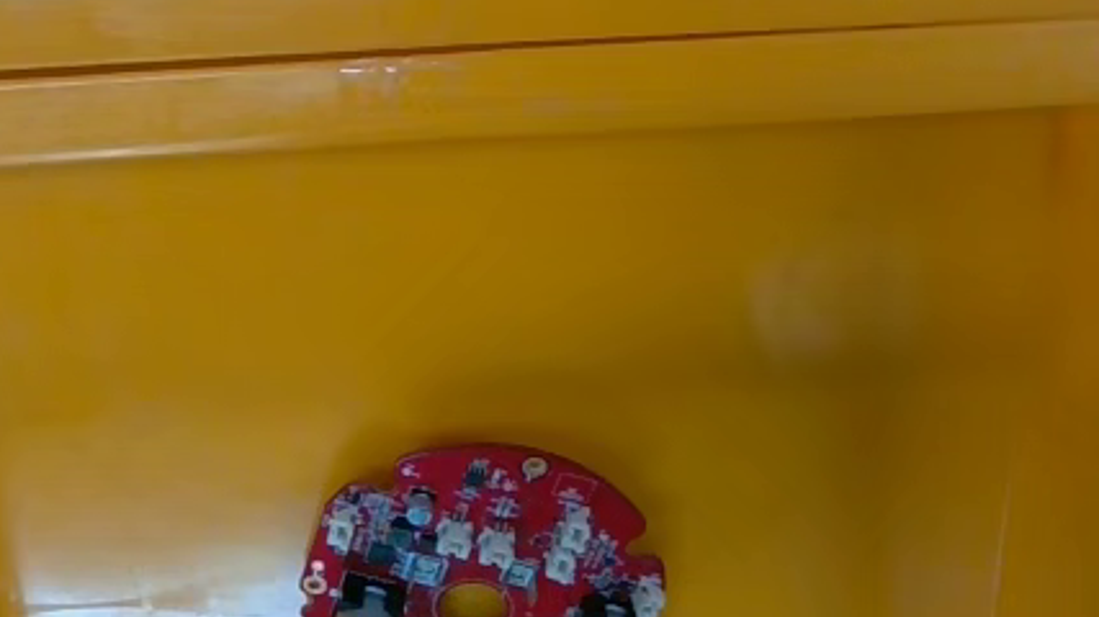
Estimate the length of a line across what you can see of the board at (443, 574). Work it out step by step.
Real size ≈ 9.3 cm
Edges: (302, 574), (662, 574)
Size in pixels = 662 - 302 = 360 px
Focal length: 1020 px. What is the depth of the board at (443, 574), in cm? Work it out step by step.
Distance from the camera = focal length * real size / size in pixels = 1020 * 9.3 / 360 = 26.4 cm
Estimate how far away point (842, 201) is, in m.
0.246
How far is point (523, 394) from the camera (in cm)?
25.8
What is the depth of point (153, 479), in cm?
26.3
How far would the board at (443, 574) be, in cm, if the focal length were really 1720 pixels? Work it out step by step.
Distance from the camera = focal length * real size / size in pixels = 1720 * 9.3 / 360 = 44.4 cm
